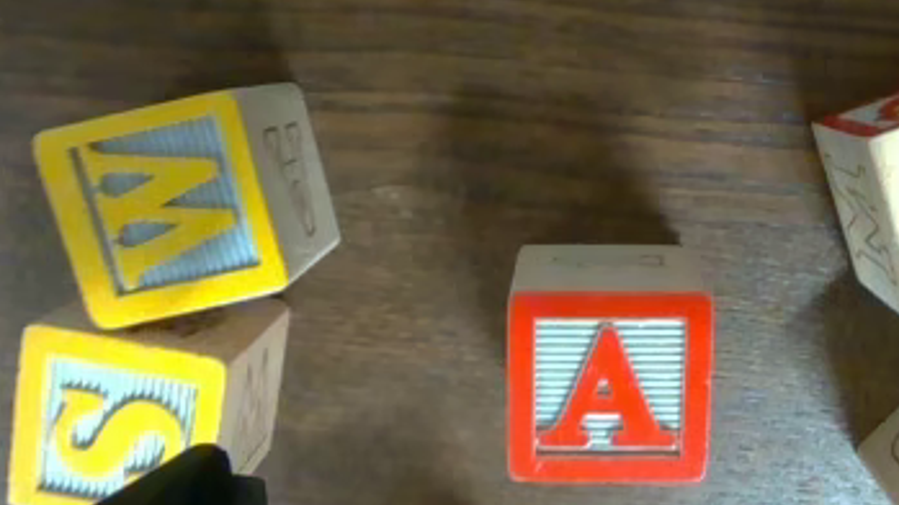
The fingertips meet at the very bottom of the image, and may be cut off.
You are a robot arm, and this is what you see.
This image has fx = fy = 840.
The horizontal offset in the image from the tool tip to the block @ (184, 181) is 0.06 m to the left.
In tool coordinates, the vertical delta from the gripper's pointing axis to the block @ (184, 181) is 0.02 m up.
